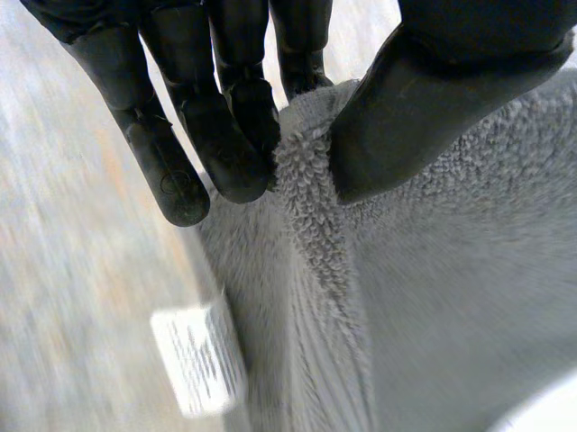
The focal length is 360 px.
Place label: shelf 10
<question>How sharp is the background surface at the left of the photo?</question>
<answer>Blurry and out of focus</answer>
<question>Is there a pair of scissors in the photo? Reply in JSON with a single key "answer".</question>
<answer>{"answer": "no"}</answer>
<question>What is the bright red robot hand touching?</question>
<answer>The robot hand is black, not bright red, and it is touching a grey fuzzy cloth.</answer>
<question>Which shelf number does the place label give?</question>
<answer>The place label gives shelf 10.</answer>
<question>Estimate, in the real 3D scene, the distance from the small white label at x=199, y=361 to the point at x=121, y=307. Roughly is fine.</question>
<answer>13 cm</answer>
